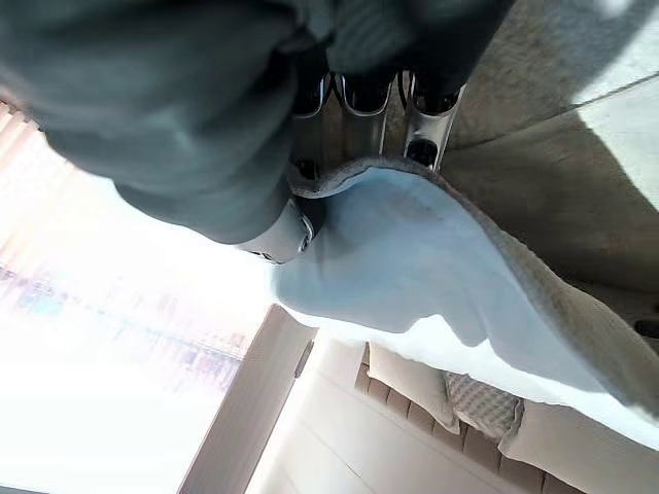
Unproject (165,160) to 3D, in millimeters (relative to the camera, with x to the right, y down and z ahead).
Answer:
(-24, -17, 53)

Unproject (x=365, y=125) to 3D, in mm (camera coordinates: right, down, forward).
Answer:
(15, -41, 98)

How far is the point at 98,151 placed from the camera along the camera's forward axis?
55 millimetres

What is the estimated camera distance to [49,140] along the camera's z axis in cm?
5.7

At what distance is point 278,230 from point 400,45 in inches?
1.98

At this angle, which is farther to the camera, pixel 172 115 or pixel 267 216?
pixel 267 216

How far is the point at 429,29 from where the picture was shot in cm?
6.3

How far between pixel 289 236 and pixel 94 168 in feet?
0.157

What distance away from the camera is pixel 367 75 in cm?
8.5

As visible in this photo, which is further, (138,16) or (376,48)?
(376,48)

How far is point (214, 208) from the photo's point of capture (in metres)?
0.069

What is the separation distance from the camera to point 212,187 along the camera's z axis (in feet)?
0.203

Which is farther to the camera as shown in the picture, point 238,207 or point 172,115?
point 238,207

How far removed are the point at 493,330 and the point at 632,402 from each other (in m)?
0.042

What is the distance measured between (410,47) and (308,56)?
0.072ft

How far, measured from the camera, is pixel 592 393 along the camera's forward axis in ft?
0.322

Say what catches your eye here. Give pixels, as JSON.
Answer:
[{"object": "blanket", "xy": [432, 268]}]

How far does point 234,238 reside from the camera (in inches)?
3.19
